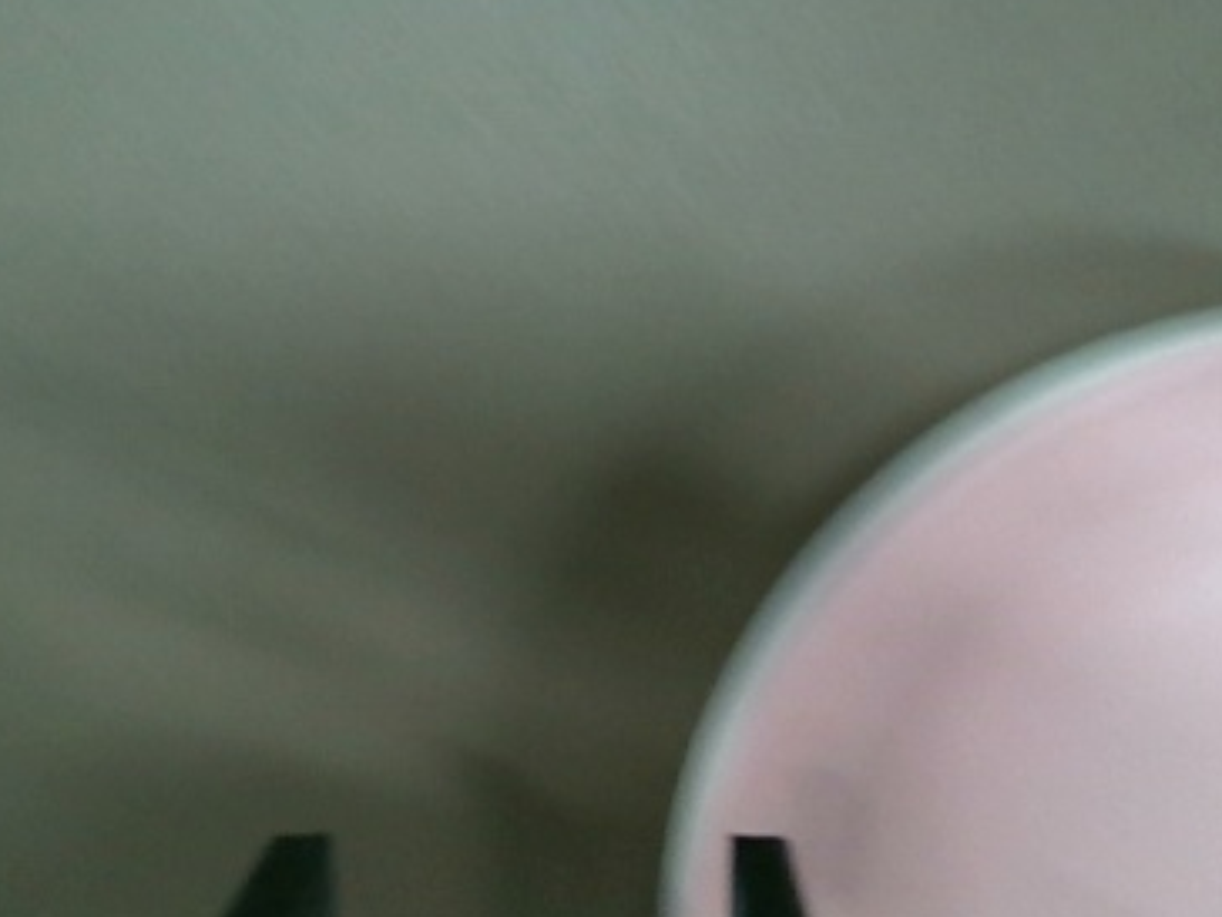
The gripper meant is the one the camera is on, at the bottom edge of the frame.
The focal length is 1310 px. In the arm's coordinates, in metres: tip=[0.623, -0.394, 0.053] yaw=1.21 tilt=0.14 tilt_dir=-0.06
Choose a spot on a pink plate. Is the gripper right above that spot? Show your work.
Pink plate: at (1213, 703)
Spot straight below the gripper: (532, 699)
Gap right in the picture ≈ 0.115 m
Gap up in the picture ≈ -0.001 m
Picture right, in the arm's axes = (cos(yaw), sin(yaw)) = (cos(1.21), sin(1.21)) = (0.353, 0.936)
Picture up, in the arm's axes = (-sin(yaw), cos(yaw)) = (-0.936, 0.353)
Move = gap right × picture right + gap up × picture up = 0.115 × (0.353, 0.936) + (-0.001) × (-0.936, 0.353) = (0.042, 0.107) m
New position = tip + move = (0.623, -0.394) + (0.042, 0.107) = (0.665, -0.287) m
Length of the move = √(0.042² + 0.107²) = 0.115 m
Lined up (within 0.02 m)? 0.115 ≥ 0.02, so no
